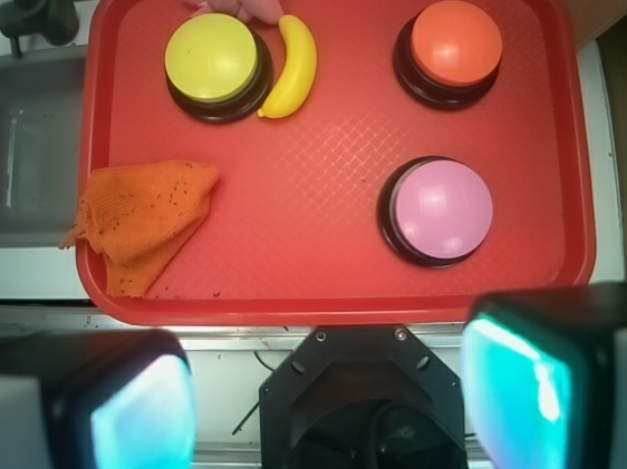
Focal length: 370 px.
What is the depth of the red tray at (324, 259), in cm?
29.7
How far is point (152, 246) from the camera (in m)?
0.251
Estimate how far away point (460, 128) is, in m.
0.301
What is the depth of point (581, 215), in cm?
28.6
